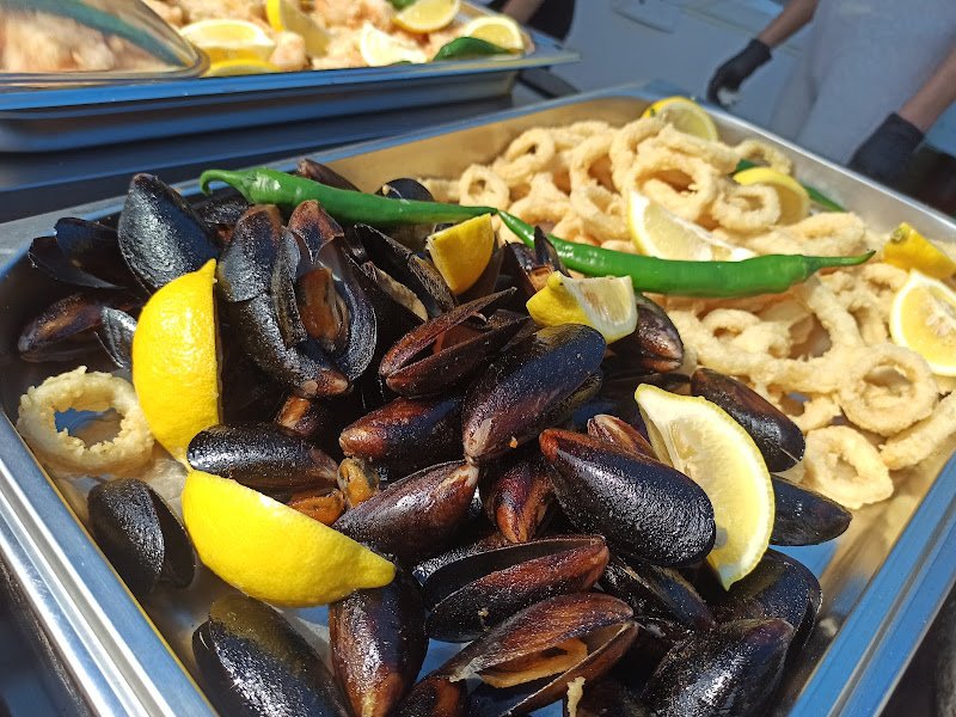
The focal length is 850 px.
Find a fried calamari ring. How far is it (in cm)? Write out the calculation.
Location: (85, 400)
Edge pixels: (20, 403), (152, 445)
Size in pixels = √((152 - 20)² + (445 - 403)²) = 139 px
Real size ≈ 5.8 cm
Depth = focal length × real size / size in pixels = 850 × 5.8 / 139 = 35.5 cm
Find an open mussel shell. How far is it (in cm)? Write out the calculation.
Location: (508, 583)
Edge pixels: (429, 614), (606, 547)
Size in pixels = √((606 - 429)² + (614 - 547)²) = 189 px
Real size ≈ 6.6 cm
Depth = focal length × real size / size in pixels = 850 × 6.6 / 189 = 29.7 cm
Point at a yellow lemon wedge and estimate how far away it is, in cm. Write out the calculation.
Location: (274, 545)
Edge pixels: (183, 507), (386, 583)
Size in pixels = √((386 - 183)² + (583 - 507)²) = 217 px
Real size ≈ 7.4 cm
Depth = focal length × real size / size in pixels = 850 × 7.4 / 217 = 29.0 cm
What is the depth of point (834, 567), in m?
0.401
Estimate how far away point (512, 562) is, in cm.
29.9
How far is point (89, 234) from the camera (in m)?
0.394
